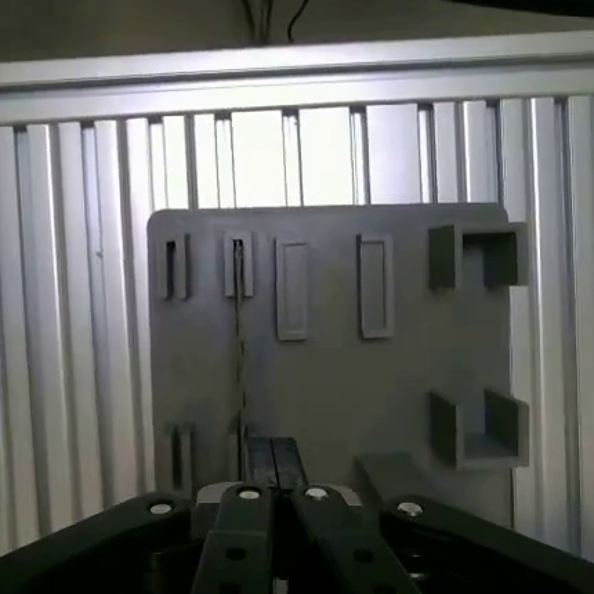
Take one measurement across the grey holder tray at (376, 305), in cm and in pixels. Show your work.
True span ≈ 20.6 cm
Edges: (152, 366), (507, 363)
Span in the image = √((507 − 152)² + (366 − 363)²) = 355 px
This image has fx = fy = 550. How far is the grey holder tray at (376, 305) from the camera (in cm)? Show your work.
Depth = focal length × true span ÷ span in the image = 550 × 20.6 ÷ 355 = 31.9 cm
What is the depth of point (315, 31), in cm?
108.4
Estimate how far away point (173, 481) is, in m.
0.298
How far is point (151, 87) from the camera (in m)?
0.321
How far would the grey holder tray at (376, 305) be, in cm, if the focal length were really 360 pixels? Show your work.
Depth = focal length × true span ÷ span in the image = 360 × 20.6 ÷ 355 = 20.9 cm
